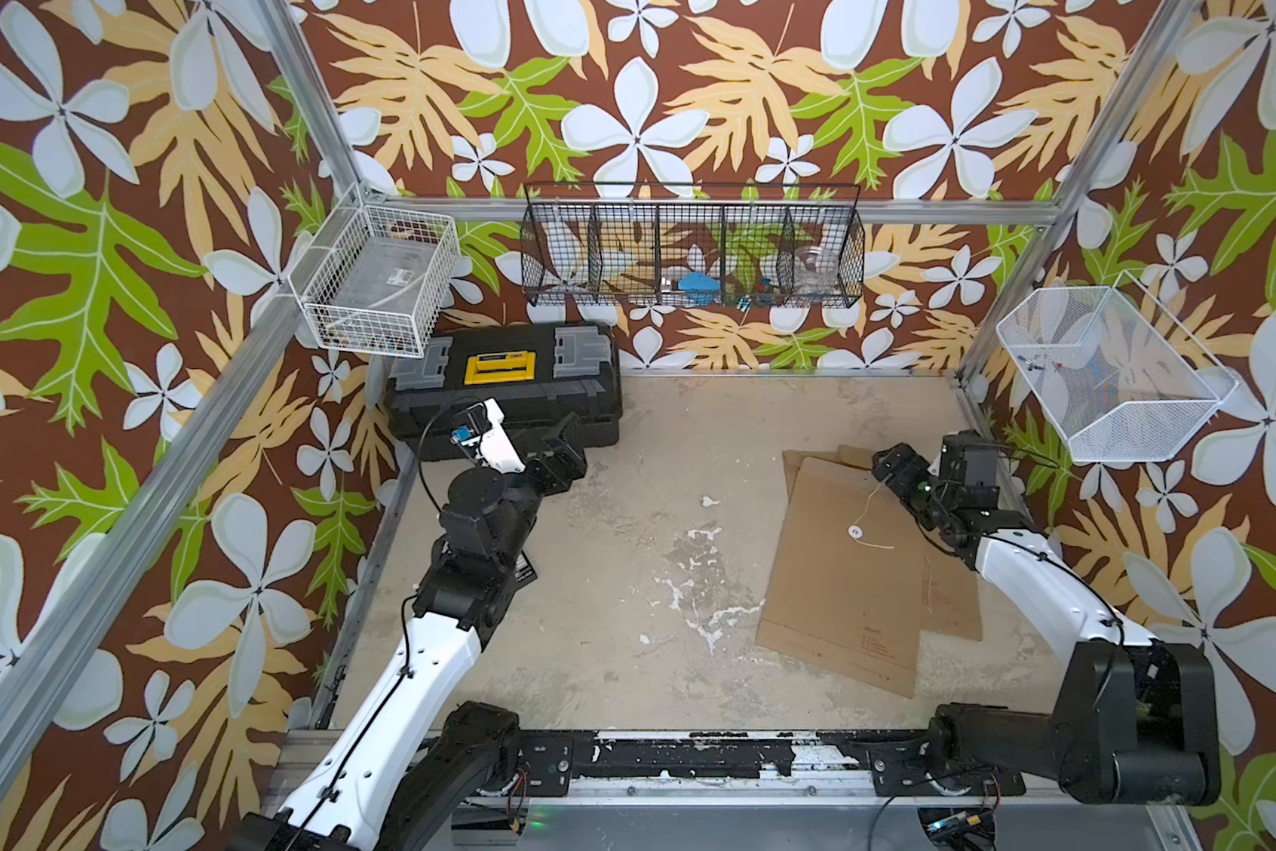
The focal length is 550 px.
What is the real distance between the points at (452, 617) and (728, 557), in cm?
52.6
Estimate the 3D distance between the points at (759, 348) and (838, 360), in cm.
18.8
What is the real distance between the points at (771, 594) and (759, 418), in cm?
38.2
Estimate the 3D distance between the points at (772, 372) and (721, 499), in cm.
38.2
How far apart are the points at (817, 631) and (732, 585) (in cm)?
15.1
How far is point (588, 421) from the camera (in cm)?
100.2
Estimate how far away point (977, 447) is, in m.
0.672
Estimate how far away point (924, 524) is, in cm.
81.7
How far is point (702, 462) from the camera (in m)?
1.082
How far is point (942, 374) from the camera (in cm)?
126.4
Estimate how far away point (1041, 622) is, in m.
0.520
